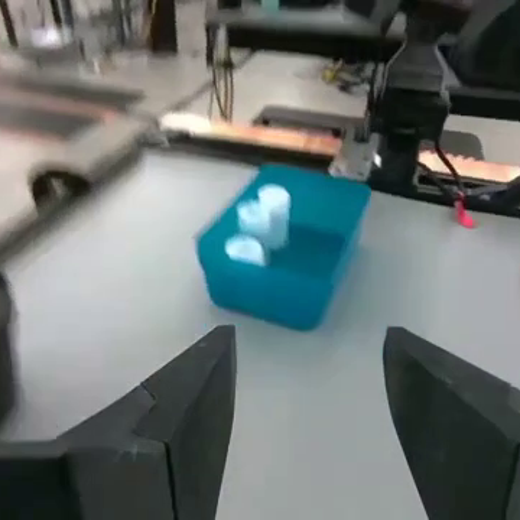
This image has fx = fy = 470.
Q1. So in this frame, is the gripper off to the right or the left of the white bottle cap at pixel (243, 247)?
A1. right

Q2. Does the straight-line distance between the gripper's fingertips and the blue bin at pixel (282, 291) exceed 60 centimetres?
A2. no

